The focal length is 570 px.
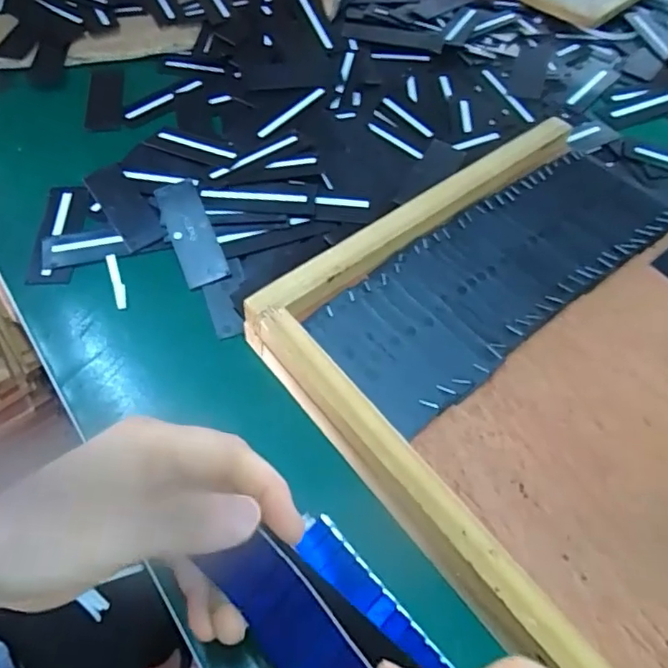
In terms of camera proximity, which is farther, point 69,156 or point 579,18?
point 579,18

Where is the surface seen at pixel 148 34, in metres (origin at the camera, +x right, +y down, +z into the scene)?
(-0.185, -0.297, 0.528)

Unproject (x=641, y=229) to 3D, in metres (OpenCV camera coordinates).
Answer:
(0.212, -0.074, 0.406)

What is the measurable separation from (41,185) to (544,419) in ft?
1.277

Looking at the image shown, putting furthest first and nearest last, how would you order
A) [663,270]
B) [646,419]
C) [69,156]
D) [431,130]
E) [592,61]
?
[592,61] → [431,130] → [69,156] → [663,270] → [646,419]

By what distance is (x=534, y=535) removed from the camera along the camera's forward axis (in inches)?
11.67

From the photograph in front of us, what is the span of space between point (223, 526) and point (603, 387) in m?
0.237

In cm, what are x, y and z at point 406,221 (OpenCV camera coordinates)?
(4.8, -7.6, 37.8)

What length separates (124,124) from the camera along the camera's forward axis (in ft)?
1.552

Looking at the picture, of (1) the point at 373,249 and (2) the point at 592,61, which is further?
(2) the point at 592,61

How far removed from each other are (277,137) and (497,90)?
225 millimetres

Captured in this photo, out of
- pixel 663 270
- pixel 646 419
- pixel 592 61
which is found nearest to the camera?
pixel 646 419

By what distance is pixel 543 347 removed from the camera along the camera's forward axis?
355mm

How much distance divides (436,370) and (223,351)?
134 millimetres

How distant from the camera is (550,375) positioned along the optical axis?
34.4 cm

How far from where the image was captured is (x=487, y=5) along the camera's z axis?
0.611 meters

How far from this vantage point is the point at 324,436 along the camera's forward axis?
1.126ft

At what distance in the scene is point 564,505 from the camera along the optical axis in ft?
1.003

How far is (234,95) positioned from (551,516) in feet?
1.334

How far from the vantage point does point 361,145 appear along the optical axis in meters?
0.468

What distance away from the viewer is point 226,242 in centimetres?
40.1

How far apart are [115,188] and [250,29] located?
0.714ft

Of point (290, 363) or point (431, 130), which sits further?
point (431, 130)
